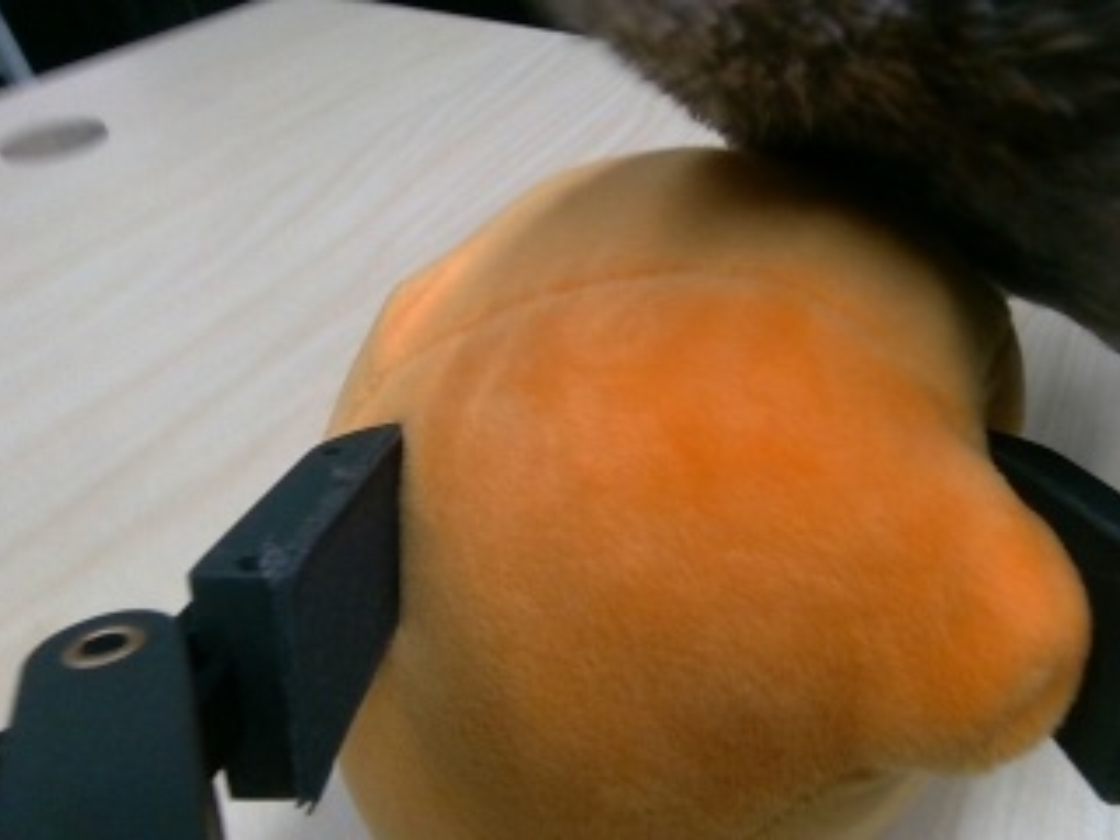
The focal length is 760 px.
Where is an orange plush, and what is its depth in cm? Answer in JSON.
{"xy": [743, 600], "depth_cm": 6.7}
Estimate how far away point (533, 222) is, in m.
0.10
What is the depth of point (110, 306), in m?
0.28
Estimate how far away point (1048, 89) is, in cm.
6.7
